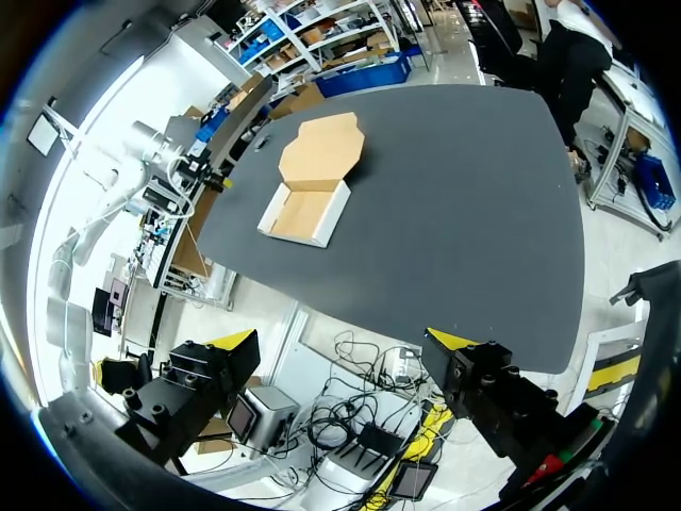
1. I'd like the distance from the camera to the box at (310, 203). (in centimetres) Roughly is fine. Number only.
53
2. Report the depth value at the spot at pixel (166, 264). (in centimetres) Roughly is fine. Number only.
118
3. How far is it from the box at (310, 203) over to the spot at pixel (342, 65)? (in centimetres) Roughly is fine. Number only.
260
